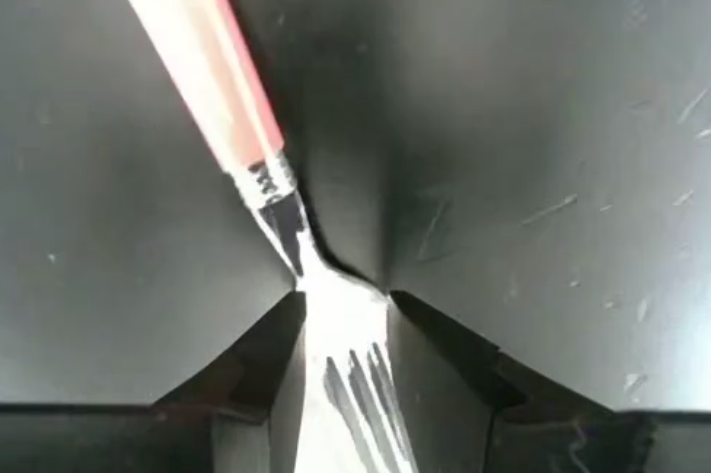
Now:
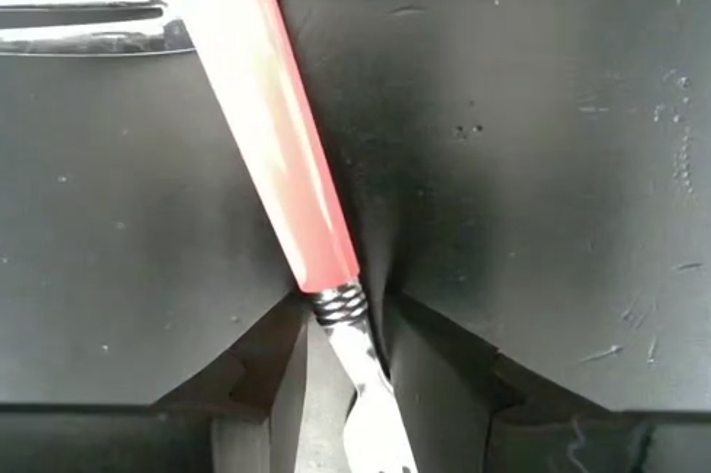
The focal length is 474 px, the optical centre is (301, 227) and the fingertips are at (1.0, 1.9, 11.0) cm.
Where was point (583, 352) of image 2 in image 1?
[539, 209]
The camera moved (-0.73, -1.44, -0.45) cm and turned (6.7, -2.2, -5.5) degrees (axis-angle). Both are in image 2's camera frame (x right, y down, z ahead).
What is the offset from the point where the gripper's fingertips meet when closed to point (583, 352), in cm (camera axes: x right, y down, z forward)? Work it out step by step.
In image 1: (539, 209)
Lens distortion: small
Without the rotation = (539, 209) rotated by (-6.7, 2.2, 5.5) degrees = (562, 289)
Shift in y = 289 - 352 = -63 px
Pixels from centre = 289 - 227 = 62 px
Depth = (focal length × move down - pixels from centre × move ahead) / shift = (474 × (-1.44) - 62 × (-0.45)) / (-63) = (-682.56 - (-27.9)) / (-63) = -654.66 / (-63) = 10.4 cm
Right of the camera = (x - centre x) × depth / focal length = (583 - 301) × 10.4 / 474 = 6.2 cm
Down from the camera = (y - centre y) × depth / focal length = (352 - 227) × 10.4 / 474 = 2.7 cm
Offset = (right, down, depth) - fingertips = (6.2, 2.7, 10.4) - (1.0, 1.9, 11.0) = (5.2, 0.8, -0.6) cm
Between the fingers? no
